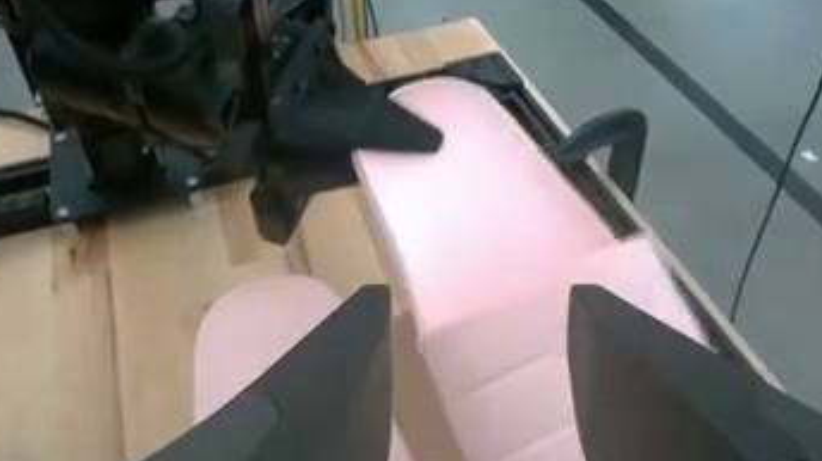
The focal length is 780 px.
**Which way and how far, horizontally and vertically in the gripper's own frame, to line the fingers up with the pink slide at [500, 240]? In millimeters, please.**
right by 22, down by 77

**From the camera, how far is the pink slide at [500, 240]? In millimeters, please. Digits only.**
310

